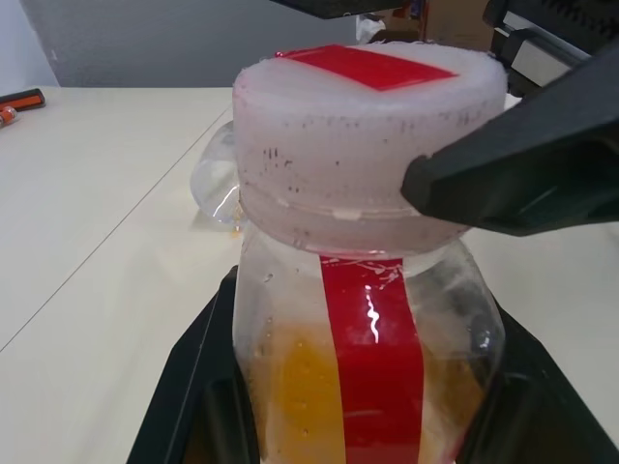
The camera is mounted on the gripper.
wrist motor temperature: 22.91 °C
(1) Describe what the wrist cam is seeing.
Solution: A close-up of dark gripper fingers around a clear, white-lidded bottle with red tape and orange contents, above a pale tabletop with another clear container behind it.
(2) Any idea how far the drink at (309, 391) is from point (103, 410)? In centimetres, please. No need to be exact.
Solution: 17 cm
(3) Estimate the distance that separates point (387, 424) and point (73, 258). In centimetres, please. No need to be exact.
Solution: 29 cm
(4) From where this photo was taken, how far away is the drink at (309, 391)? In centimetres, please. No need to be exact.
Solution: 6 cm
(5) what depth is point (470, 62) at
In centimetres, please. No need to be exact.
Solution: 7 cm
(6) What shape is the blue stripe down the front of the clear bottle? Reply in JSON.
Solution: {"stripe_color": "red", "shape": "vertical band", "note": "the stripe is red, not blue"}
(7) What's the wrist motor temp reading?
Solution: The wrist motor is at 22.91 °C.
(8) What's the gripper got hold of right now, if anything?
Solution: It's at a clear bottle with a whitish lid, a red stripe and some orange stuff inside.
